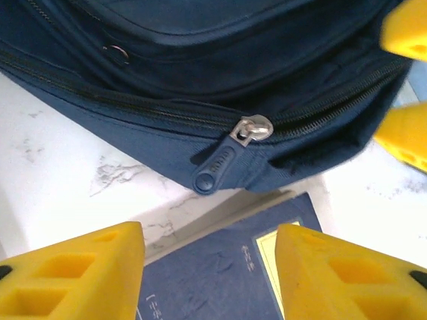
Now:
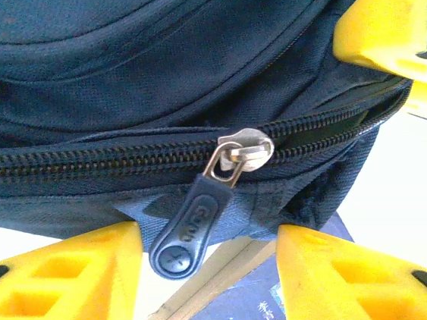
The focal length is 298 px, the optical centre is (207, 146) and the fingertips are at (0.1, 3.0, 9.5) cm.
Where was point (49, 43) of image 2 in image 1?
[167, 36]
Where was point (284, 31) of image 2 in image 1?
[298, 61]
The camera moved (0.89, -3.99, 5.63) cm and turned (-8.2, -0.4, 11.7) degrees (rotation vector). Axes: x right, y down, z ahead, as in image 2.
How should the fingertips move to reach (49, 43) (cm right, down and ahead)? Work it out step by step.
Same point in image 1: (167, 36)
Lens distortion: small
Without the rotation = (167, 36) rotated by (8.2, 0.4, -11.7) degrees = (139, -4)
Parallax in x = 139 - 49 = 90 px
Pixels from centre = 139 - 207 = -68 px
Depth = (focal length * move right - pixels from centre * move ahead) / parallax = (298 * 0.89 - (-68) * 5.63) / 90 = (265.22 - (-382.84)) / 90 = 648.06 / 90 = 7.2 cm
Right of the camera = (x - centre x) * depth / focal length = (49 - 207) * 7.2 / 298 = -3.8 cm
Down from the camera = (y - centre y) * depth / focal length = (43 - 146) * 7.2 / 298 = -2.5 cm
Offset = (right, down, depth) - fingertips = (-3.8, -2.5, 7.2) - (0.1, 3.0, 9.5) = (-3.9, -5.5, -2.3) cm
Would the fingertips close on that exact spot? no
